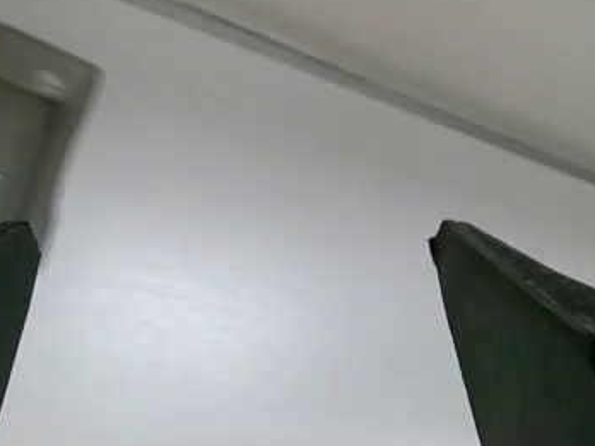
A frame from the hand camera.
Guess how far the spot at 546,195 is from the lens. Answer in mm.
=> The spot at 546,195 sits about 837 mm away.
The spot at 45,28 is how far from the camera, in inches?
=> Around 20.8 in.
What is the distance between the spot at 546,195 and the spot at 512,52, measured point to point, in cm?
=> I get 24.2 cm.
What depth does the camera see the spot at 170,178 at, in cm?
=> Around 55.5 cm.
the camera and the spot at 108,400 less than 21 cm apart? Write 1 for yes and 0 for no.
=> 0
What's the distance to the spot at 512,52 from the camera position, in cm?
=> I'd estimate 65.9 cm.
